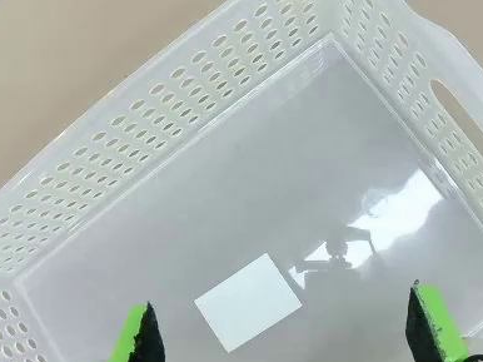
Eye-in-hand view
breadth of the flat white label: 3.5 cm
